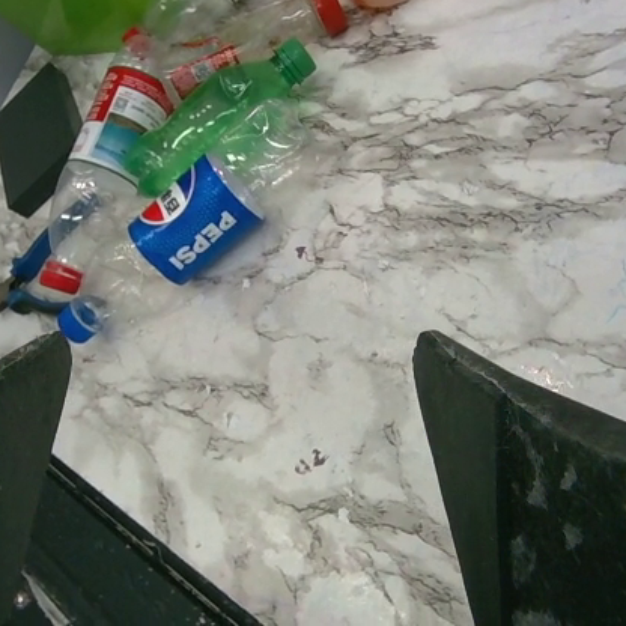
Question: Copying the photo's arrangement of the green bottle at 224,100 and the red cap at 328,9 onto a shelf, which side would the green bottle at 224,100 occupy, left or right?
Answer: Left.

Question: Would a leftward sideways sweep of the gripper, in the camera's view, be the direction that could clip the red cap at 328,9?
Answer: No.

